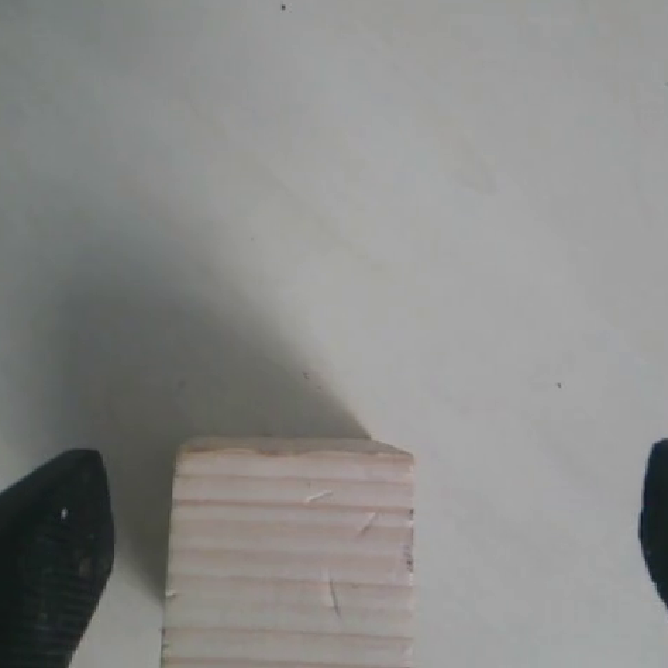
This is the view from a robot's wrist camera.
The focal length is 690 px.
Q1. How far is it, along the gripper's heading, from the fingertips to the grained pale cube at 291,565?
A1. 14 millimetres

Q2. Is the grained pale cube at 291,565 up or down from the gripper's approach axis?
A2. down

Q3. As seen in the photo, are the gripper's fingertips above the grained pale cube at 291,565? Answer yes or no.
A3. yes

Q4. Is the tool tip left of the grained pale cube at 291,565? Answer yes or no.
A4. no

